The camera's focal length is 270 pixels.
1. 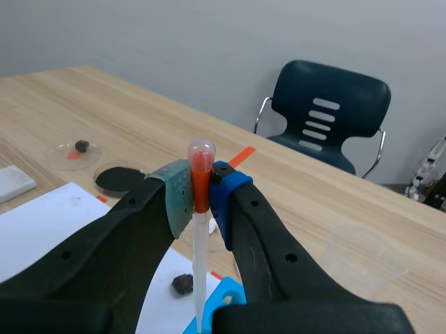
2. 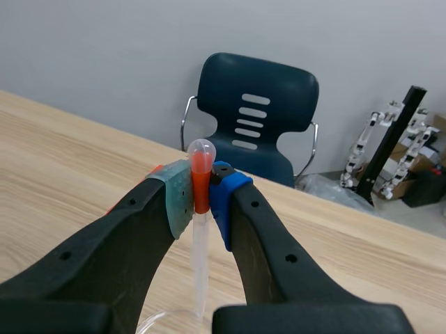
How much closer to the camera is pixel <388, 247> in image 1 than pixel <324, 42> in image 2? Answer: 893 millimetres.
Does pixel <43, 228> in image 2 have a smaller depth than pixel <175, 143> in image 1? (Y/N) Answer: Y.
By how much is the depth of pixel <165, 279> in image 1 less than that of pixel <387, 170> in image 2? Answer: 1559 millimetres.
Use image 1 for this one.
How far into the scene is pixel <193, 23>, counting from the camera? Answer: 1085 millimetres.
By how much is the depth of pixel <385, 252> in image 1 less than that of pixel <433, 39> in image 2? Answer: 1034 millimetres.
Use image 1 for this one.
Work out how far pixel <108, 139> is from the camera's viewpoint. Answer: 560 millimetres.
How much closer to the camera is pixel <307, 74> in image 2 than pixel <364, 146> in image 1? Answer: 532 millimetres.
